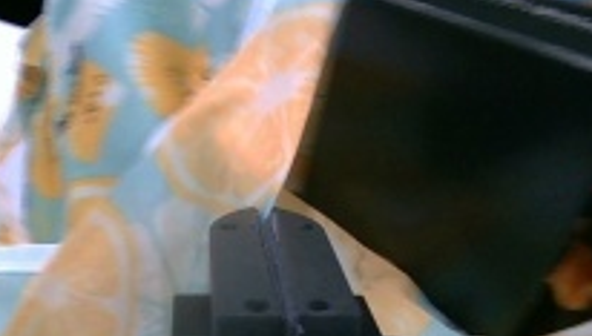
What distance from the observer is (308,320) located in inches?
3.09

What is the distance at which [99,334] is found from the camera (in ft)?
0.454

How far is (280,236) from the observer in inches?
4.07

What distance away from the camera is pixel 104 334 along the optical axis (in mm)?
138

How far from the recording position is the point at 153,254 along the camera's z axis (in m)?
0.135

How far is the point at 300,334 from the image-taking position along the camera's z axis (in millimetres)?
78

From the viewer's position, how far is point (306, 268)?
9.1cm
